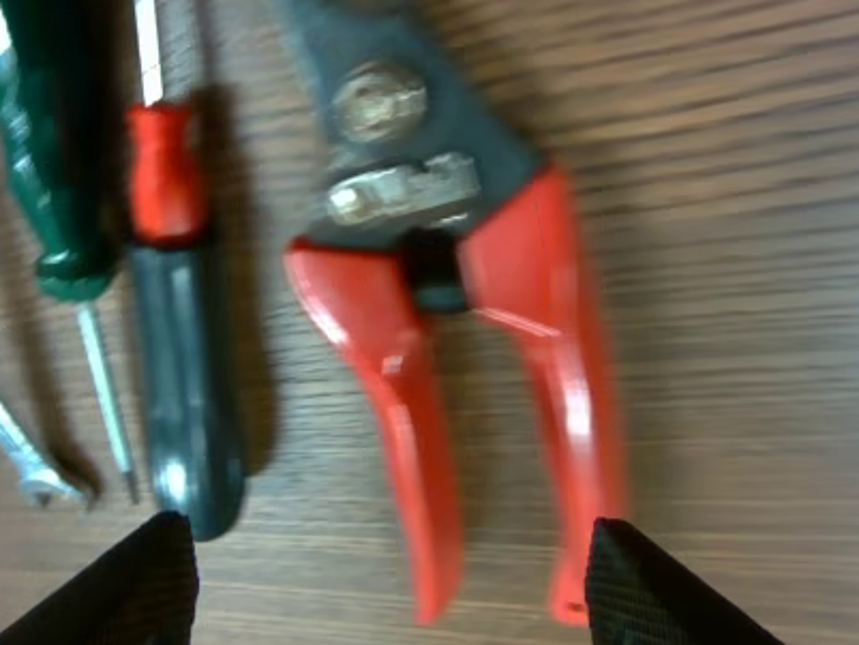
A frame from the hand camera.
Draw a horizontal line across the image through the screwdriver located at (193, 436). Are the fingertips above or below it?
below
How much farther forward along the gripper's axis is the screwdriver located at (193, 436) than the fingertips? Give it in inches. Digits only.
1.9
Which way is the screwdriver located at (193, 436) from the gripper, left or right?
left
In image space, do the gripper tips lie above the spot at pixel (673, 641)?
yes
